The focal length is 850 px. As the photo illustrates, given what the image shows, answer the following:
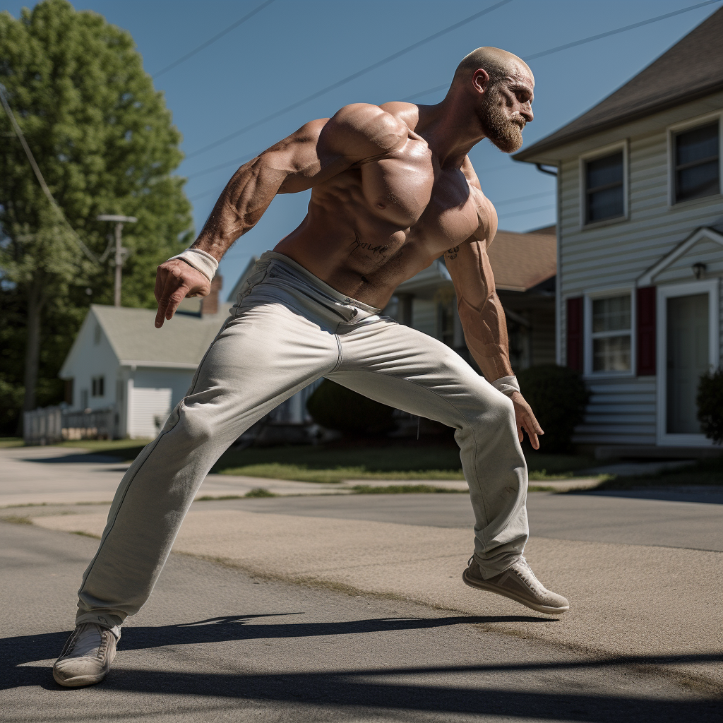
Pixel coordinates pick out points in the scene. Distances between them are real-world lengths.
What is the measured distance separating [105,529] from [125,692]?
0.48m

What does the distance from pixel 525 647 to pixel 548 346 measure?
17.5 meters

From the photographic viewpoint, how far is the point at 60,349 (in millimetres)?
42094

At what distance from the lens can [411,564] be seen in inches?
177

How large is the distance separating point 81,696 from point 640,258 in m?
14.0

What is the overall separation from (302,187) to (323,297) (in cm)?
38

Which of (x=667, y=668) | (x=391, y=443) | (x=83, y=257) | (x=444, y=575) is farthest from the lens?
(x=83, y=257)

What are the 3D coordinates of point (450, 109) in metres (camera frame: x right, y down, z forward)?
(0.33, -0.95, 3.18)

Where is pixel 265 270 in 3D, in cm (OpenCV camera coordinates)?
(-34, -32, 297)

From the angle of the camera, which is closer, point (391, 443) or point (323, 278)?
point (323, 278)

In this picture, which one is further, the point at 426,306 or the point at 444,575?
the point at 426,306

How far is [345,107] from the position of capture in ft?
9.65

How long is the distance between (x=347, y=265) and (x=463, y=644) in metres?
1.37

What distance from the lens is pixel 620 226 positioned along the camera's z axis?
15297mm

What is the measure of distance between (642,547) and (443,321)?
55.6 ft

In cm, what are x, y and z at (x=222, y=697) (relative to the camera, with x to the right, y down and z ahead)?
(-39, 95, 239)

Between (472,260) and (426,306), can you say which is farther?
(426,306)

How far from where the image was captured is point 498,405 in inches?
121

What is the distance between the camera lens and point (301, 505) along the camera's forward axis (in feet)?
27.1

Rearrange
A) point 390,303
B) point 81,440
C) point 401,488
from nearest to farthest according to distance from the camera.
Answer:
point 401,488
point 390,303
point 81,440

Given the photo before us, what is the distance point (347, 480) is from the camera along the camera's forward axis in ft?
40.0

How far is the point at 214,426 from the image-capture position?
2.55 metres

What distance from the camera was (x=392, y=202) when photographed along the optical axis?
2.95 meters
